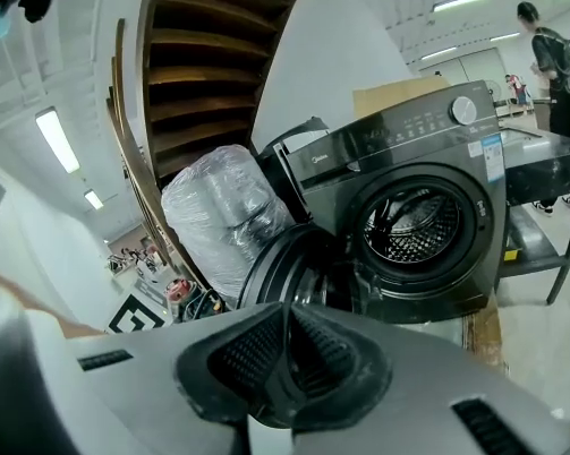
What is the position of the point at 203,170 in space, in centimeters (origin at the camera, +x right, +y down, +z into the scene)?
(-40.6, -27.9, 77.9)

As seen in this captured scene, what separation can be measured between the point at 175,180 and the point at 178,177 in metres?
0.04

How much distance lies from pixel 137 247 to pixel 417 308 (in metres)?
5.92

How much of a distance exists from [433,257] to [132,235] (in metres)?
6.01

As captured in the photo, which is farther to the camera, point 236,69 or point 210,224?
point 236,69

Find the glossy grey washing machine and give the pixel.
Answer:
[427, 221]

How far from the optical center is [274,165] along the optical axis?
4.598 ft

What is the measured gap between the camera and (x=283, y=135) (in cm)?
125.0

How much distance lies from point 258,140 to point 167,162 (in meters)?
1.10

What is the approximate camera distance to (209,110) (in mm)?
1244

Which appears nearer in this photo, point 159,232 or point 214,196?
point 214,196

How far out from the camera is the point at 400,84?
0.66 meters

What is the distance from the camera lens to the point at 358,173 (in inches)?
16.33

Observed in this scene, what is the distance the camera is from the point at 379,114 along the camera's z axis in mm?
321

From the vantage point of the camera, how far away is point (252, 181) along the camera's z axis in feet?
3.13

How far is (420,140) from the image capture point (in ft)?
0.99

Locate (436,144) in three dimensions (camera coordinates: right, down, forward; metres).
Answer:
(0.350, -0.187, 0.288)

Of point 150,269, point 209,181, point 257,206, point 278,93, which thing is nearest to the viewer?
point 209,181
